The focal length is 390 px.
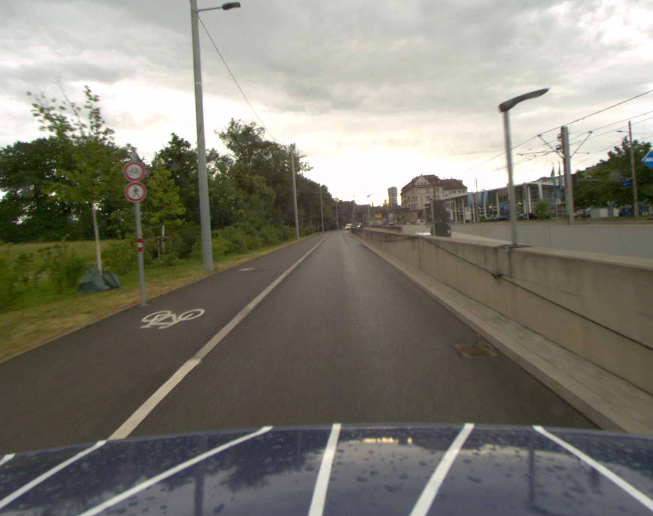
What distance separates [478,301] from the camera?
21.3 feet

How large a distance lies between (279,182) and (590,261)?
51139 mm

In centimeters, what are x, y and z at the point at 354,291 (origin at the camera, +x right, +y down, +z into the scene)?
(71, 83, 1004)

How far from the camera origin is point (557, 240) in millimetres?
20643

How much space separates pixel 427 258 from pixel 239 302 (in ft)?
15.9

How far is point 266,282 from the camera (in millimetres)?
11601

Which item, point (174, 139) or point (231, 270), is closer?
point (231, 270)

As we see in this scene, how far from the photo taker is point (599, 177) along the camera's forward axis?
172ft

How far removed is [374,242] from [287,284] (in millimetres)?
14949

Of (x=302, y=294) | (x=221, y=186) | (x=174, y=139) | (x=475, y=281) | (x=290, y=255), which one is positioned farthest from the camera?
(x=221, y=186)

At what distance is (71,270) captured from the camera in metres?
12.6

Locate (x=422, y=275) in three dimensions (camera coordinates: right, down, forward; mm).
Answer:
(2723, 478, 11041)

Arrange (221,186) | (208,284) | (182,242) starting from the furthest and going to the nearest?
(221,186) > (182,242) > (208,284)

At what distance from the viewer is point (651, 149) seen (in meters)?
46.5

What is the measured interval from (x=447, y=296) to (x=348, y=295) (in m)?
2.47

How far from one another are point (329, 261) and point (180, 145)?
15.6 metres

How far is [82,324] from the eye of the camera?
731 cm

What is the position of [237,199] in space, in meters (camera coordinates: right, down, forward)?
(-7.58, -5.12, 33.56)

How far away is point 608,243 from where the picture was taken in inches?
656

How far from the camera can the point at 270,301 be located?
9138 millimetres

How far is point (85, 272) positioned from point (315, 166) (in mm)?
68251

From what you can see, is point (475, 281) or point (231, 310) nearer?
point (475, 281)
